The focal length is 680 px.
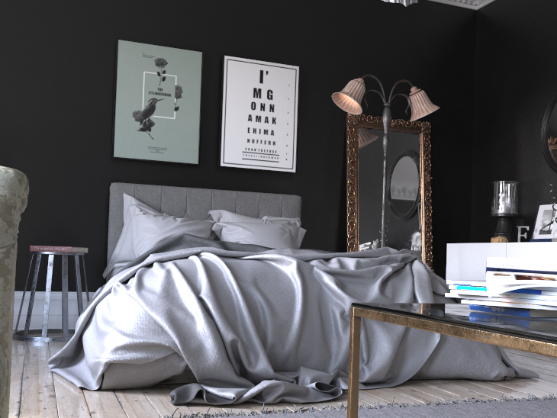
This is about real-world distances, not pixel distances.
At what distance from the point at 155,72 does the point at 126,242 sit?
1614 millimetres

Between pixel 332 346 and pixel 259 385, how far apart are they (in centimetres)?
70

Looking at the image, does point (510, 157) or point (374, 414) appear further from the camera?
point (510, 157)

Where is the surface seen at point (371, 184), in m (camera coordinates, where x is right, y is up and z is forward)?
(0.96, 0.25, 6.92)

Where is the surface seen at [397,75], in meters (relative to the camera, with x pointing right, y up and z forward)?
(1.26, 1.42, 7.19)

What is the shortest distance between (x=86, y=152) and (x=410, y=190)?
3234 mm

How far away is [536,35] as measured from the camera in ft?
21.7

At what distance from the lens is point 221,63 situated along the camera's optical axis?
6.55 metres

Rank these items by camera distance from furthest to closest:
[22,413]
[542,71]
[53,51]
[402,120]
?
[402,120]
[542,71]
[53,51]
[22,413]

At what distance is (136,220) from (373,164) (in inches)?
100

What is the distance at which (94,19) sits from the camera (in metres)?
6.19

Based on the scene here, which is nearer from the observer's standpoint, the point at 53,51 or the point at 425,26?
the point at 53,51

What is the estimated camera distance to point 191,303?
3.45 metres

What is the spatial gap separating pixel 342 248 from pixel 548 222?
201 centimetres

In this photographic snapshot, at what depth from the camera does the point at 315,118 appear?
6.85m

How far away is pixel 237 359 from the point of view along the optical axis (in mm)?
3429

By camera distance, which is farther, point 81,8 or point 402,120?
point 402,120

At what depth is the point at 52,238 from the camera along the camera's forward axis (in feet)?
19.6

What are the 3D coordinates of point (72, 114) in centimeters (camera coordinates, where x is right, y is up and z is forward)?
(-180, 82, 608)

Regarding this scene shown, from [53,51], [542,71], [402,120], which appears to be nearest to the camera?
[53,51]

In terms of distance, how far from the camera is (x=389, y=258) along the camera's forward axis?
419 centimetres

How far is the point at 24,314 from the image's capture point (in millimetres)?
5821

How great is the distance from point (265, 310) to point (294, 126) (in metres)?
3.40
